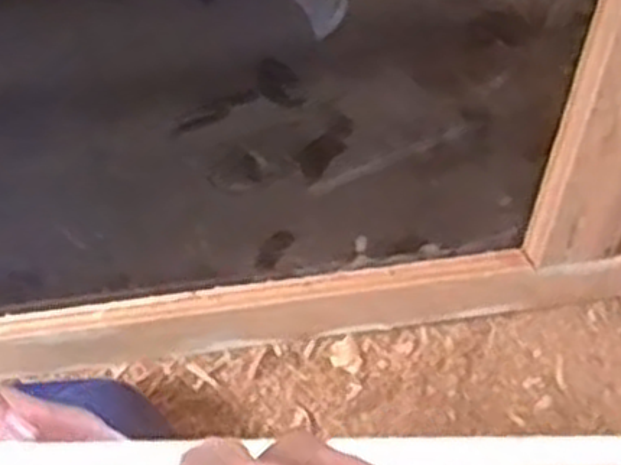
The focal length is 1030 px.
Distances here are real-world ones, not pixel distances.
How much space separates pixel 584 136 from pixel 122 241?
32.1 cm

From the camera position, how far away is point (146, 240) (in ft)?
2.356

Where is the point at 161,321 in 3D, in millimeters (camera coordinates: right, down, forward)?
(-114, 67, 779)

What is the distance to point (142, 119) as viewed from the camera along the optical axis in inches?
24.55

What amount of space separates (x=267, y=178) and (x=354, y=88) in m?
0.092

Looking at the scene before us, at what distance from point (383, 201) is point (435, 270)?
9.3cm

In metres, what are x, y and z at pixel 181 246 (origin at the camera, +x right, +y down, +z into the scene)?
(-0.093, 0.010, 0.735)

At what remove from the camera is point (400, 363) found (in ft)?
2.817

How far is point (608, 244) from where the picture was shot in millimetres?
807

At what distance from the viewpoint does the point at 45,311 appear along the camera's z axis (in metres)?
0.762

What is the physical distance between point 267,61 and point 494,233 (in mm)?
264

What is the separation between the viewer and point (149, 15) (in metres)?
0.568

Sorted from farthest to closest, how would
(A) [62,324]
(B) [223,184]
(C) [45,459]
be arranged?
(A) [62,324], (B) [223,184], (C) [45,459]

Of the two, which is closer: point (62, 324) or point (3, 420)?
point (3, 420)

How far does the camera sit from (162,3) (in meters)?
0.563

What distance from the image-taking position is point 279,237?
74.6 centimetres

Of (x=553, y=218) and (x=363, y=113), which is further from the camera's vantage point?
(x=553, y=218)

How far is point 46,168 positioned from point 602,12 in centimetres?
34.9

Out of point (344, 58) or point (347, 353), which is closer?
point (344, 58)

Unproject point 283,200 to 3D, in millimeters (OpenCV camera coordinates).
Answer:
(-19, -22, 714)

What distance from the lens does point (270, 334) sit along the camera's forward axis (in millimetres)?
812

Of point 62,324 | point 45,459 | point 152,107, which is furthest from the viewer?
point 62,324

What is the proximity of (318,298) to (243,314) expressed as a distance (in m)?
0.059
